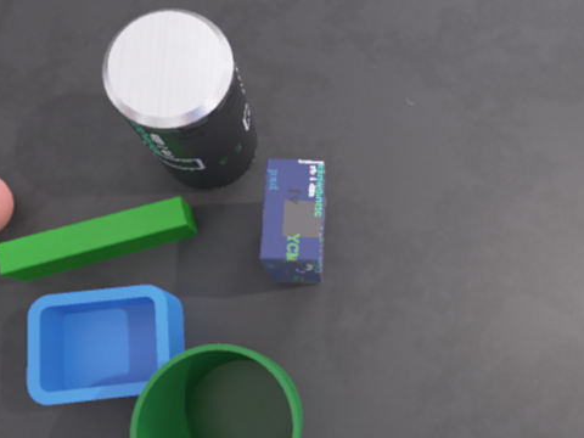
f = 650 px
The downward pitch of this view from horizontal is 76°.
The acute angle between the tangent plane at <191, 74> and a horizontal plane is 0°.
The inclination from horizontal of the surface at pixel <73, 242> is 0°.
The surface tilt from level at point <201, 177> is 90°.
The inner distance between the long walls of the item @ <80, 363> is 1.9 inches.
